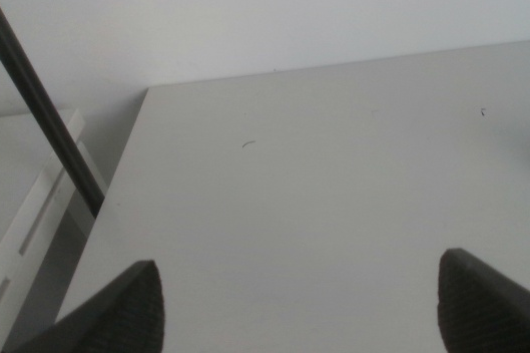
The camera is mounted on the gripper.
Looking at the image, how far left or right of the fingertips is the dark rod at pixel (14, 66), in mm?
Around 231 millimetres to the left.
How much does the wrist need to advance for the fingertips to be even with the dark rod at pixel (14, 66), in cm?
About 28.3 centimetres.
